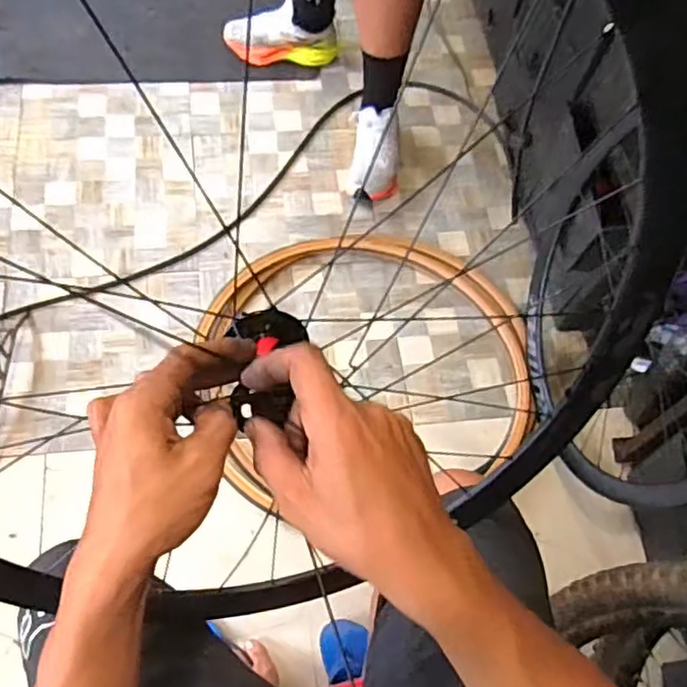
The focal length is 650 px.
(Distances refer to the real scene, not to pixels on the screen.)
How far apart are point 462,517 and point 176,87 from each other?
139.1cm

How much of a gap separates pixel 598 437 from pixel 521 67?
2.811 feet

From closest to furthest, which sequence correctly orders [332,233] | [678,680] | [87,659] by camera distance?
[87,659] → [678,680] → [332,233]

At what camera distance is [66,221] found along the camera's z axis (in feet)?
4.718

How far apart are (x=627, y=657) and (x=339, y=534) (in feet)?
2.639

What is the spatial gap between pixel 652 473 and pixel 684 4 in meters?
0.734

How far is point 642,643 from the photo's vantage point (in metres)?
0.890

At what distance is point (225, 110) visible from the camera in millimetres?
1676

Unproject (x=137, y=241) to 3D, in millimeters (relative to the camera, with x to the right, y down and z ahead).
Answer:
(-447, -206, 1426)

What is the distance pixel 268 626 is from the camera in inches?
40.39

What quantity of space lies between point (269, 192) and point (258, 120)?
23.3 cm

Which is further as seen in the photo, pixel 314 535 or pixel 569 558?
pixel 569 558

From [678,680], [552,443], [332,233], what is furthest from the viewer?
[332,233]

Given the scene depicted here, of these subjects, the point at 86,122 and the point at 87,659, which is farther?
the point at 86,122

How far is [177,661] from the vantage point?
0.570 m

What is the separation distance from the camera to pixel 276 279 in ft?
4.522

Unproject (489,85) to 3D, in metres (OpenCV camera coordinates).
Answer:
(0.375, -0.649, 1.840)

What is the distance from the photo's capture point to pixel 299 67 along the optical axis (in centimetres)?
174.6

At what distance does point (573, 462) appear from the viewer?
45.18 inches

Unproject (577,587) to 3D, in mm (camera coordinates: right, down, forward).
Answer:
(302, 320, 813)

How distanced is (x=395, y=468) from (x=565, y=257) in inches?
43.29

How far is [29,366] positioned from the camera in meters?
1.236

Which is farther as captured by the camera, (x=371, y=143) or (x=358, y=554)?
(x=371, y=143)
